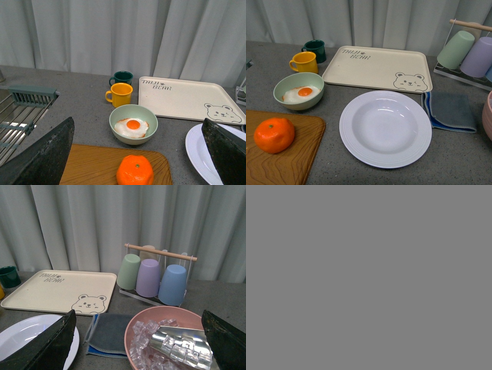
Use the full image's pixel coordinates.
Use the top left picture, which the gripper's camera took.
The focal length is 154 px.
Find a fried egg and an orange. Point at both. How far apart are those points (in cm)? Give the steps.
Fried egg: at (132, 127), depth ≈ 44.2 cm
Orange: at (135, 170), depth ≈ 29.3 cm
Offset across the image ≈ 5.1 cm
Depth offset = 44.2 - 29.3 = 14.9 cm
Straight-line distance = sqrt(offset across the image^2 + depth offset^2) = sqrt(5.1^2 + 14.9^2) = 15.7 cm
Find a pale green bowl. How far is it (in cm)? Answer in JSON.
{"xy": [132, 141], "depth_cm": 37.6}
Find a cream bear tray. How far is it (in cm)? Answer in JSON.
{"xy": [185, 100], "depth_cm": 61.7}
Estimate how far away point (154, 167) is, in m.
0.36
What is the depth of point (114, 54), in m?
0.72
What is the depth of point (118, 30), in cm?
65.6
